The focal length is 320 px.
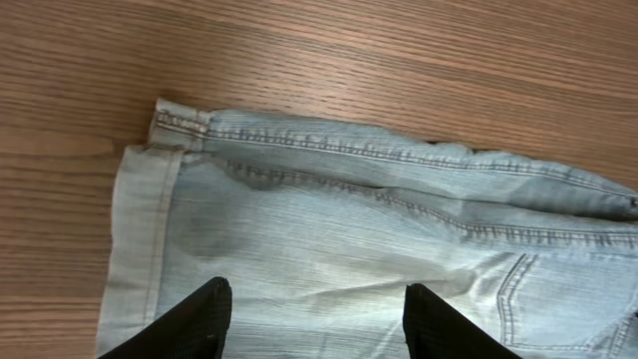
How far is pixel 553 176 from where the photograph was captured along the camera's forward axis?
30.9 centimetres

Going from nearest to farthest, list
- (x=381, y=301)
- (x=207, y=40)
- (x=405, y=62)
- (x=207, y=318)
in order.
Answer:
(x=207, y=318)
(x=207, y=40)
(x=405, y=62)
(x=381, y=301)

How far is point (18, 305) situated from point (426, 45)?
36.3 centimetres

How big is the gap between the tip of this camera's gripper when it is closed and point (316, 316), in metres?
0.21

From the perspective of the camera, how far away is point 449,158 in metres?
0.28

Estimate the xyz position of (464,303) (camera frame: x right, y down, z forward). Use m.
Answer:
(0.140, 0.120, 0.315)

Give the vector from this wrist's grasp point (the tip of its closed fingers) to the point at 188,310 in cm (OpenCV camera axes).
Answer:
(-2.8, -0.5, -2.4)

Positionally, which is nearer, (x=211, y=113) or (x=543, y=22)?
(x=211, y=113)

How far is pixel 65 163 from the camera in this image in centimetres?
21.9

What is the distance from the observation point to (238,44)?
0.735ft

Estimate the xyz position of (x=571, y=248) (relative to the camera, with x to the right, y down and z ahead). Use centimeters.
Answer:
(24.7, 6.7, 31.5)

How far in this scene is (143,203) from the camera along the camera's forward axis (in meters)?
0.23

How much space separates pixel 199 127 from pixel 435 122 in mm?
187

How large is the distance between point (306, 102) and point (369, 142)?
0.06m

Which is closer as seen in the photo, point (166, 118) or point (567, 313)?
point (166, 118)

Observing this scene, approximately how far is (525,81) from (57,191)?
0.38 m

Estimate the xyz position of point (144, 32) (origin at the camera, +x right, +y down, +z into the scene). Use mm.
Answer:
(-116, -97, 210)

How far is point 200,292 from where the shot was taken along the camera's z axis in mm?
80

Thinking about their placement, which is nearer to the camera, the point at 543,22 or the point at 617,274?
the point at 543,22

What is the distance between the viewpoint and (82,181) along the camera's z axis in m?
0.22

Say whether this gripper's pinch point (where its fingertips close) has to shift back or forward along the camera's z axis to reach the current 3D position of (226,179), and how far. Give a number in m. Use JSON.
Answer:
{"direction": "forward", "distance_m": 0.145}

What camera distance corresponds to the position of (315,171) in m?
0.26

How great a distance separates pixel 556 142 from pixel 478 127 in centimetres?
8.9

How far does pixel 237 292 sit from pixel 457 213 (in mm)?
204

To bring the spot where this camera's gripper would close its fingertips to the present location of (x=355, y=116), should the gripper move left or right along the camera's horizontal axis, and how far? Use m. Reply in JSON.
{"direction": "right", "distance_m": 0.028}

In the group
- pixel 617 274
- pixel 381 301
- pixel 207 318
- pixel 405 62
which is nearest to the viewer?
pixel 207 318

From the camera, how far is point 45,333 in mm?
244
